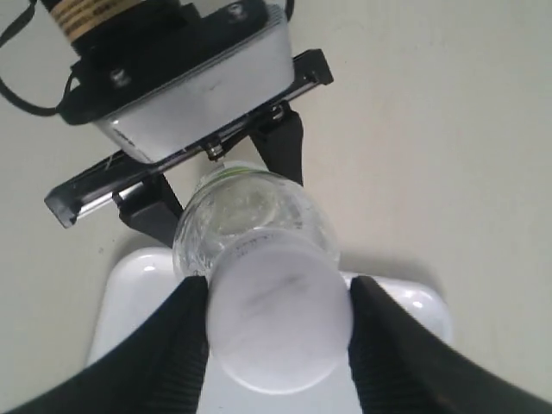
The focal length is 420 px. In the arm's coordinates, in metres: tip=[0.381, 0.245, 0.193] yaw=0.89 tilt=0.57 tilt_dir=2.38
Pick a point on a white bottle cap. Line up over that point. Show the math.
White bottle cap: at (278, 320)
Spot straight below the gripper: (254, 291)
Offset right in the image ≈ -0.003 m
Offset up in the image ≈ -0.001 m
Image right, in the arm's axes = (cos(yaw), sin(yaw)) = (cos(0.89), sin(0.89)) = (0.629, 0.777)
Image up, in the arm's axes = (-sin(yaw), cos(yaw)) = (-0.777, 0.629)
Move = offset right × image right + offset up × image up = -0.003 × (0.629, 0.777) + (-0.001) × (-0.777, 0.629) = (-0.001, -0.003) m
New position = tip + move = (0.381, 0.245) + (-0.001, -0.003) = (0.380, 0.242) m
Distance to move = √((-0.001)² + (-0.003)²) = 0.003 m
Lined up already (within 0.02 m)? 0.003 < 0.02, so yes
